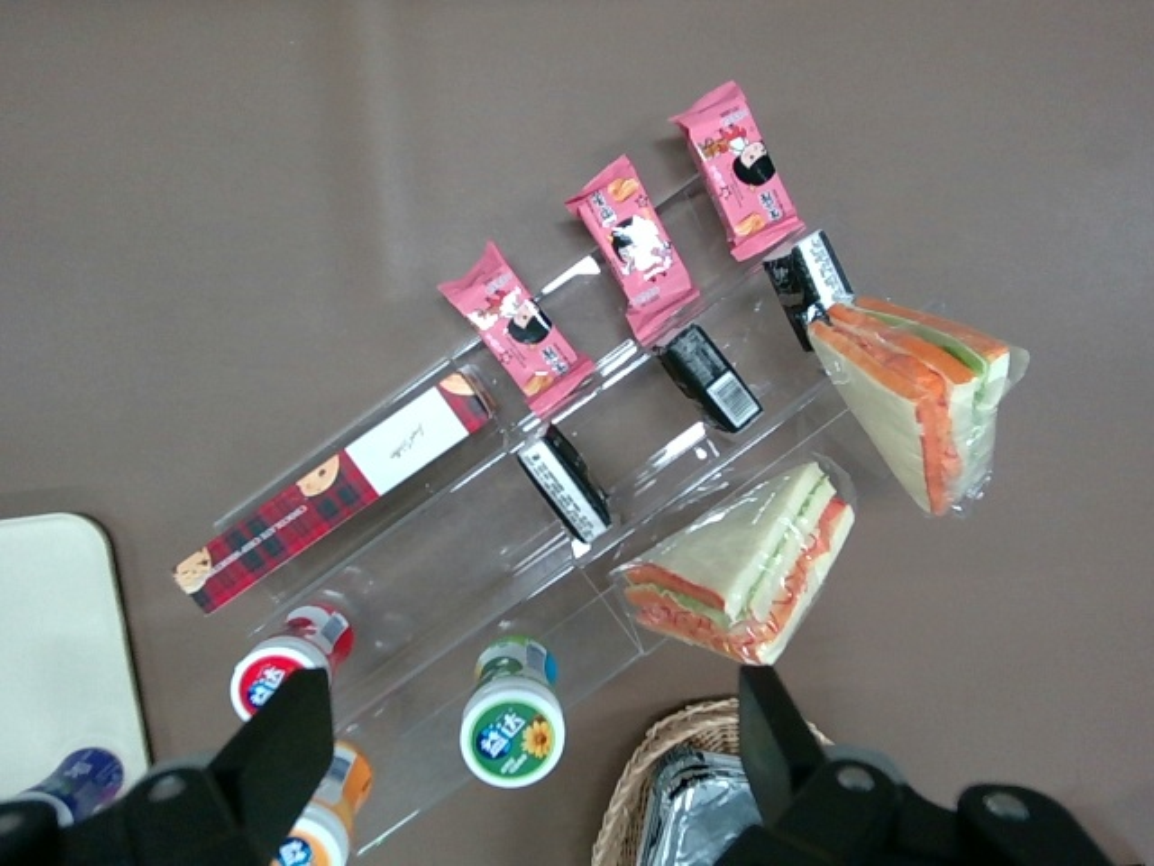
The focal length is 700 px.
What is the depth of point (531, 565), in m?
0.587
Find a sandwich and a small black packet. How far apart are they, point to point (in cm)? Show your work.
Sandwich: at (731, 585), depth: about 34.3 cm
Small black packet: at (691, 359), depth: about 43.8 cm
Difference in the image plane: about 12.2 cm
Depth difference = 43.8 - 34.3 = 9.5 cm
Straight-line distance = sqrt(difference in the image plane^2 + depth difference^2) = sqrt(12.2^2 + 9.5^2) = 15.5 cm
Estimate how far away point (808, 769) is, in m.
0.103
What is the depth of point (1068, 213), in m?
0.596
